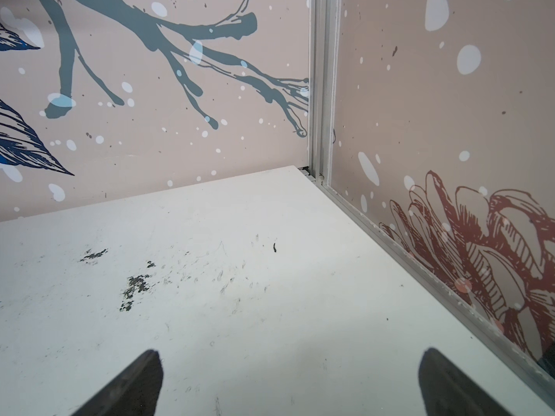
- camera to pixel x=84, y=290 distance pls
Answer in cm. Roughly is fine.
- It's about 29 cm away.
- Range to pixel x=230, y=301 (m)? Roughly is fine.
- Maybe 0.27 m.
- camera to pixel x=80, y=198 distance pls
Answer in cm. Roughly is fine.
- 45 cm from the camera.
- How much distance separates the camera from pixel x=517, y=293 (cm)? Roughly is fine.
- Pixel x=517, y=293 sits about 24 cm away.
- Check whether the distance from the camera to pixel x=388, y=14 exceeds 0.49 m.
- no
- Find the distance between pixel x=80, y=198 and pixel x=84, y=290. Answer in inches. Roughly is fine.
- 9 in
